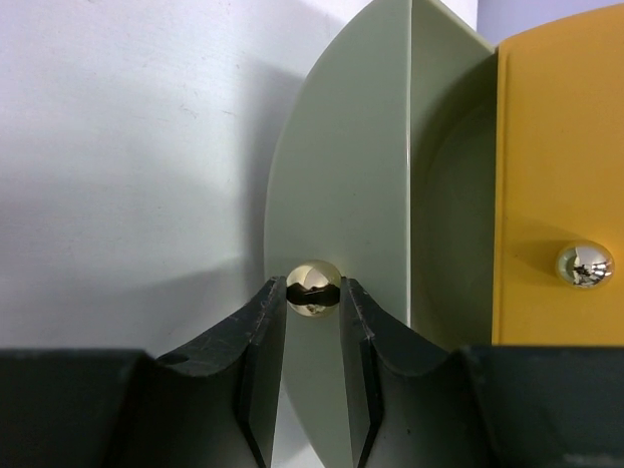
Checking the pale green drawer at 345,172 against pixel 543,284, the one with less depth is the pale green drawer at 345,172.
Checking pixel 406,285 against pixel 152,246, the one with less depth is pixel 406,285.
Checking pixel 110,274 against pixel 301,437, the one with less depth is pixel 110,274.
Checking pixel 407,19 against pixel 458,58, the one with less depth is pixel 407,19.
